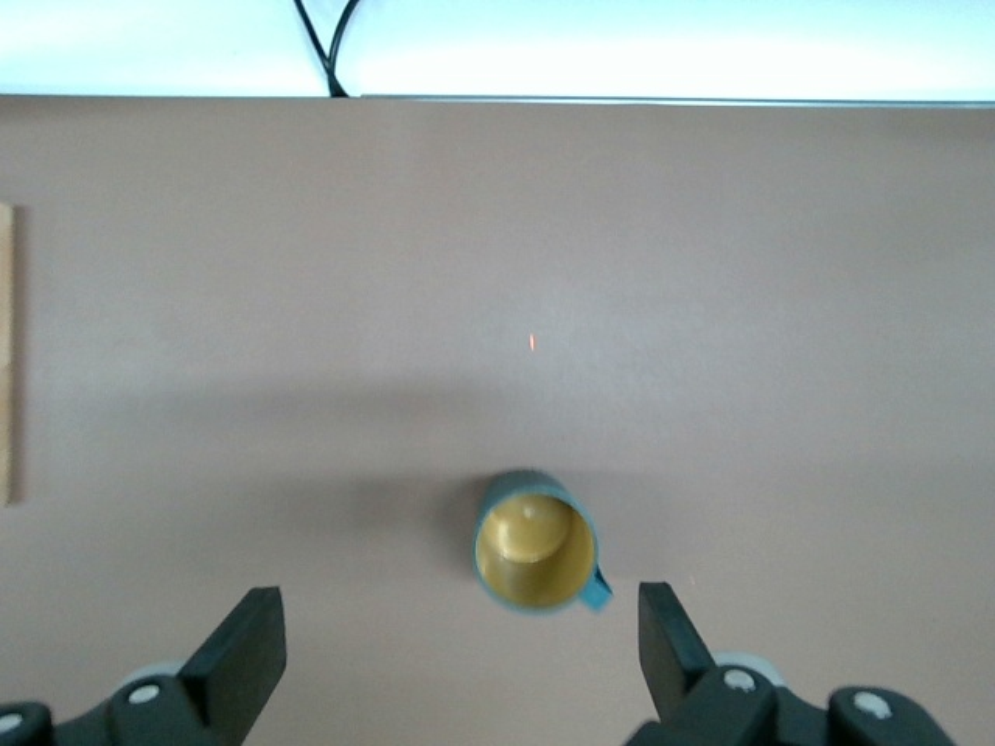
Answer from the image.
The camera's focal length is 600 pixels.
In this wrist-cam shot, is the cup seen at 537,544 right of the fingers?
yes

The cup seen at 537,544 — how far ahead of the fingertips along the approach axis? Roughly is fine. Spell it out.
thirty centimetres

